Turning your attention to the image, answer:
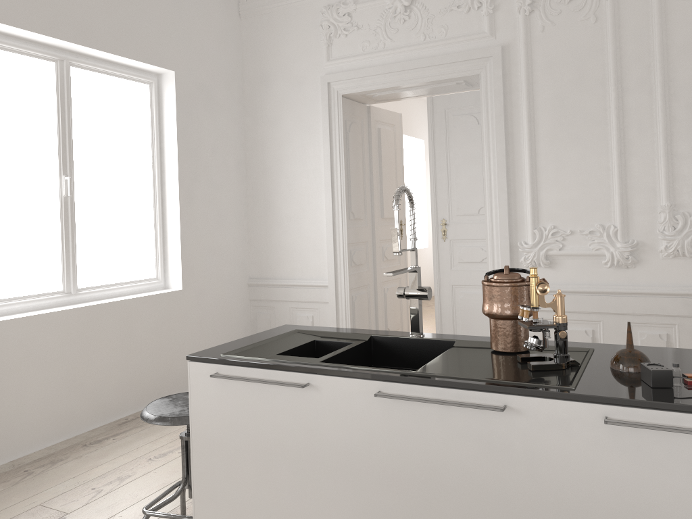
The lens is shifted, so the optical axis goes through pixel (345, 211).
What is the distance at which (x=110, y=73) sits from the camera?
450cm

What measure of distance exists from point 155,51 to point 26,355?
240cm

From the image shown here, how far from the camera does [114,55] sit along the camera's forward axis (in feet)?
14.2

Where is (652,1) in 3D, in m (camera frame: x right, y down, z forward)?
(2.06, -1.41, 4.01)

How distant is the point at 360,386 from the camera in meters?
1.78

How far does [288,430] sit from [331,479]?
7.8 inches

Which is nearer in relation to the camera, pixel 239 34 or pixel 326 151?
pixel 326 151

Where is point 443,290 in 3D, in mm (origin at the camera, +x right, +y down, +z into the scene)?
(868, 698, 5310)

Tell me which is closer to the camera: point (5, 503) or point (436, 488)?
point (436, 488)

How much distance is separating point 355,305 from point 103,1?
3.11m

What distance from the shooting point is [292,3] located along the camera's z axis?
5.35m

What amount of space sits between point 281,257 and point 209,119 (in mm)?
1386

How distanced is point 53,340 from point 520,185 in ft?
11.1

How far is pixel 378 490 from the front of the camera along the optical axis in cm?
176

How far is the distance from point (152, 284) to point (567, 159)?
3307 millimetres

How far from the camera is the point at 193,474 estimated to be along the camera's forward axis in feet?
6.88

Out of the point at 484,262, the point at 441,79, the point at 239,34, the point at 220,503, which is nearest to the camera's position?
the point at 220,503

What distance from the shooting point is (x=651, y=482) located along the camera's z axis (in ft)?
4.66

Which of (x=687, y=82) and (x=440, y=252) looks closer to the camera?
(x=687, y=82)

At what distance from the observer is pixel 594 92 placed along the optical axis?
4190 millimetres

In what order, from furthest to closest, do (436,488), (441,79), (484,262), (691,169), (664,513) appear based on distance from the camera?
(484,262) → (441,79) → (691,169) → (436,488) → (664,513)

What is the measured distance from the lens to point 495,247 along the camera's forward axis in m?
4.50

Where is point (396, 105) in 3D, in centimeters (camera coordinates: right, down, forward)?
(75, -158, 889)
